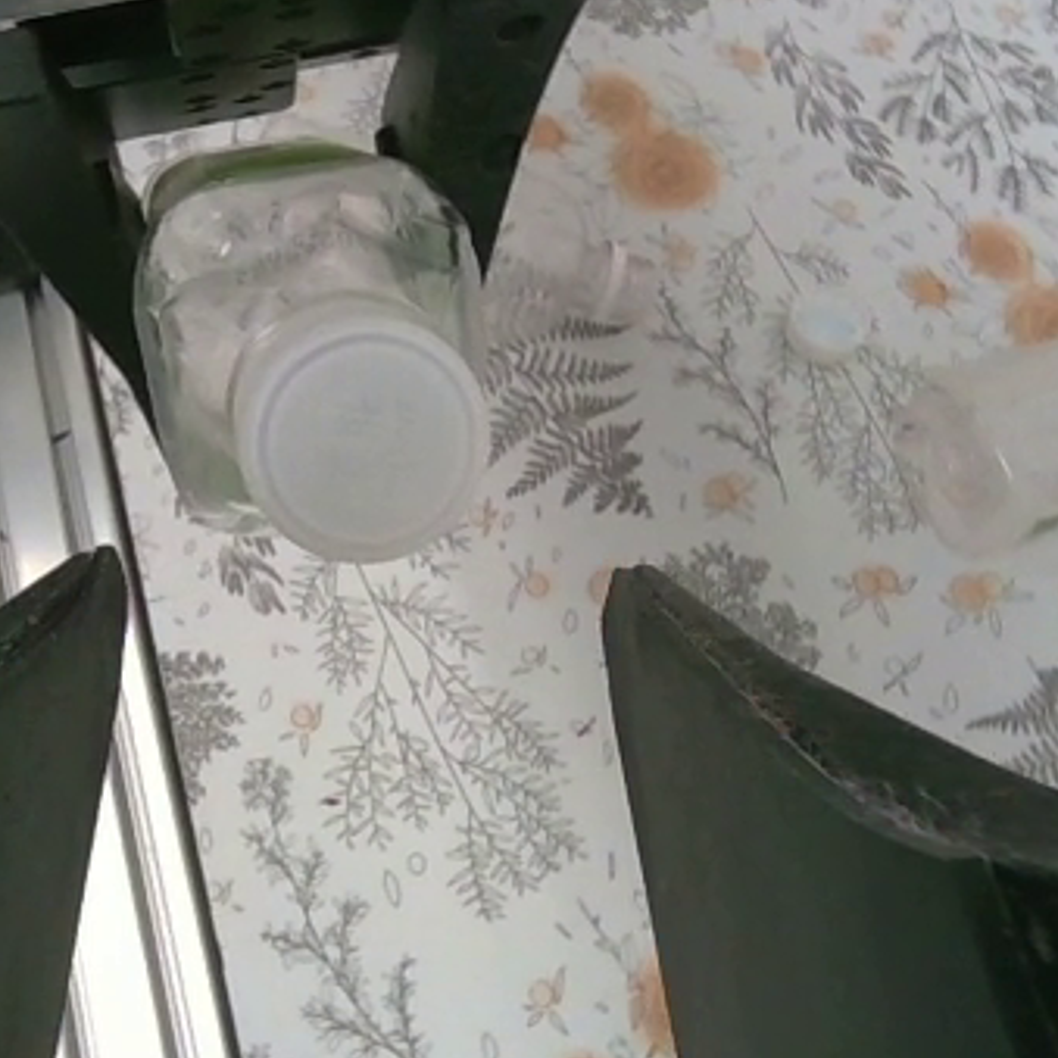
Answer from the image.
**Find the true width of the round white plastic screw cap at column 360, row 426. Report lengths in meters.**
0.031 meters

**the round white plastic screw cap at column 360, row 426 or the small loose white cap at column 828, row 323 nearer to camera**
The round white plastic screw cap

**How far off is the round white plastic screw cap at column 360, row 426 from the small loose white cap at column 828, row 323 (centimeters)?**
38.4 centimeters

